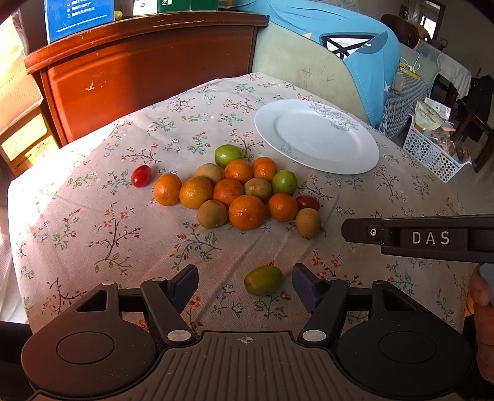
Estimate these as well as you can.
Query: If the white basket seen at <431, 156> were pushed to the left in the image, would it end up nearer the photo's centre?
Result: yes
Query: Putting the green fruit seen at <265, 279> and the red tomato seen at <141, 176> in a lunchbox without changing their sideways order in the image, on which side does the red tomato seen at <141, 176> end up: left or right?
Result: left
Query: To slide the green fruit seen at <265, 279> away from the red tomato seen at <141, 176>, which way should I push it, right or left, from the camera's view?
Result: right
